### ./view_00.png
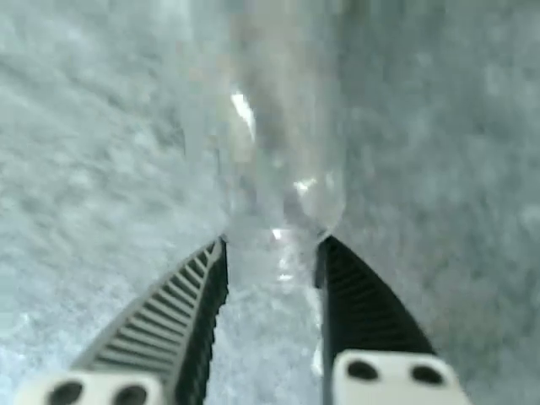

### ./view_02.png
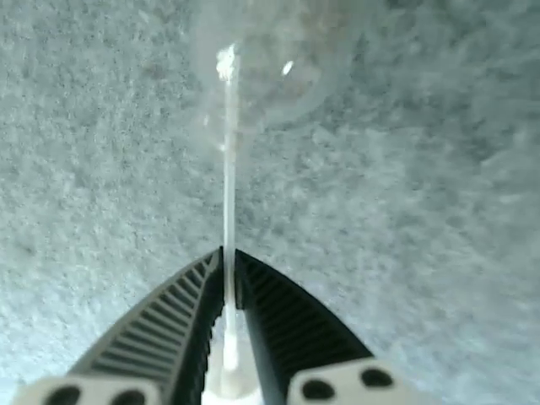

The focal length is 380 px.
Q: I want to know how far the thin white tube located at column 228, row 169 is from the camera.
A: 21.0 cm.
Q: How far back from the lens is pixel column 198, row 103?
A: 20.4 cm.
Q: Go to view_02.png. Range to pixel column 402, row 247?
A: 18.7 cm.
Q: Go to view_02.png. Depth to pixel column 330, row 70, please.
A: 17.2 cm.
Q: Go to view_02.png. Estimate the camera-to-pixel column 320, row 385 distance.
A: 7.2 cm.
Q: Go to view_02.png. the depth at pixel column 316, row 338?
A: 8.9 cm.
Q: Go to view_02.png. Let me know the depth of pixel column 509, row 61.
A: 14.6 cm.
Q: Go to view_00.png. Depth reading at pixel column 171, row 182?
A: 14.3 cm.
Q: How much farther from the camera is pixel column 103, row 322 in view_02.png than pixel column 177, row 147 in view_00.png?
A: 16.9 cm.
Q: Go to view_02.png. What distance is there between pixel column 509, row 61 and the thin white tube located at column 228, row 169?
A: 13.6 cm.
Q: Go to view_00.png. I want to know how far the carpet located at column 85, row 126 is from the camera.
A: 13.8 cm.
